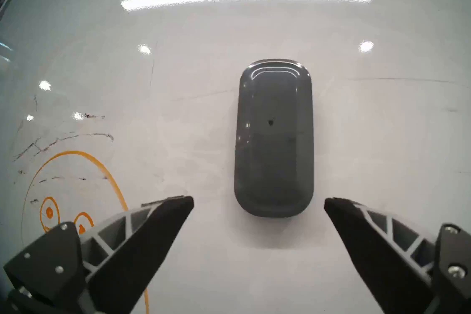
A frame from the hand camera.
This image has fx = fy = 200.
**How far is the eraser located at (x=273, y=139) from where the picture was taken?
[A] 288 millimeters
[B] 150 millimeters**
B

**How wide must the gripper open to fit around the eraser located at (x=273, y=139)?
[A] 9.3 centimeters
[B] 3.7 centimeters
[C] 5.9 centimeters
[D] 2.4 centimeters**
C

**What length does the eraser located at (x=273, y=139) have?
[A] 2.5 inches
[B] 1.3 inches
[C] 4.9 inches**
C

